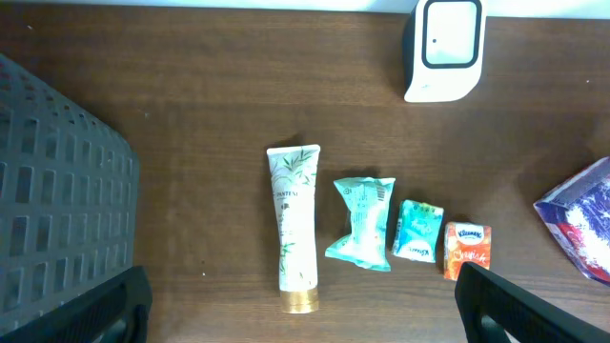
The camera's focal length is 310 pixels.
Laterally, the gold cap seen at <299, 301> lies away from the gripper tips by 0.7 centimeters to the left.
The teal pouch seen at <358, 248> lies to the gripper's right.
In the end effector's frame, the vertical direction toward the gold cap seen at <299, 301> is down.
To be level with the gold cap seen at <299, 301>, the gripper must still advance 19.9 centimeters.
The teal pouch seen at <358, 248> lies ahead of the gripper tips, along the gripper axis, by 23.2 centimeters.
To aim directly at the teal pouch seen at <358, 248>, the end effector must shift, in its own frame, down.
